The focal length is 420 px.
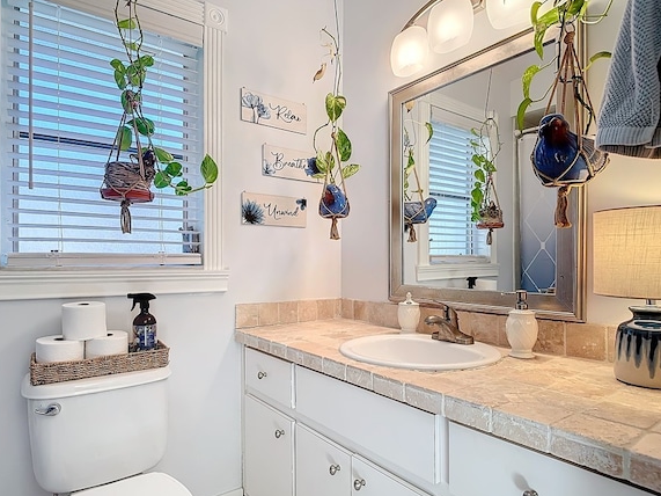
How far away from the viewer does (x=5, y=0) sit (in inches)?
53.3

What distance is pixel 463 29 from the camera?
152 centimetres

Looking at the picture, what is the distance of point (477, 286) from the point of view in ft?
5.09

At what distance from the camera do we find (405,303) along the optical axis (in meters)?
1.68

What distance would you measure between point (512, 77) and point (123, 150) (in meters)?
1.35

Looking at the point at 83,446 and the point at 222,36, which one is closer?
the point at 83,446

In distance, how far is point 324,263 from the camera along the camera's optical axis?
2107 mm

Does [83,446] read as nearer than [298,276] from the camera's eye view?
Yes

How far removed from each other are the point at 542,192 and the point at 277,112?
118 cm

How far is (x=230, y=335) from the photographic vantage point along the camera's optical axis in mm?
1781

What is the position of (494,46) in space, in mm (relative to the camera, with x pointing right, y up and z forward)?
(576, 705, 1484)

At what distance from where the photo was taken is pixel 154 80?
64.9 inches

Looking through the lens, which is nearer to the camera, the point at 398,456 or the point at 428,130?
the point at 398,456

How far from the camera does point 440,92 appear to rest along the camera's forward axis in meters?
1.69

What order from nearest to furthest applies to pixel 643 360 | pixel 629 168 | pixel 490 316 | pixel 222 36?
pixel 643 360 < pixel 629 168 < pixel 490 316 < pixel 222 36

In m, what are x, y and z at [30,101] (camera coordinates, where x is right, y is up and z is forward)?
(-1.02, 0.50, 1.38)

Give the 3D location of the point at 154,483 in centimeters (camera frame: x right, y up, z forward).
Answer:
(-52, -70, 121)

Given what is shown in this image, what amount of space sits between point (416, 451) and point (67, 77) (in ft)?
5.41

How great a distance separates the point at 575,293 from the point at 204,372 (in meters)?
1.39

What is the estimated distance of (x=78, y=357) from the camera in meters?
1.29

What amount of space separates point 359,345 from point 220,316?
0.63 metres

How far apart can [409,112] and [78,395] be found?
1.63 meters

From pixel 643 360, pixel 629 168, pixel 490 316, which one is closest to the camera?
pixel 643 360
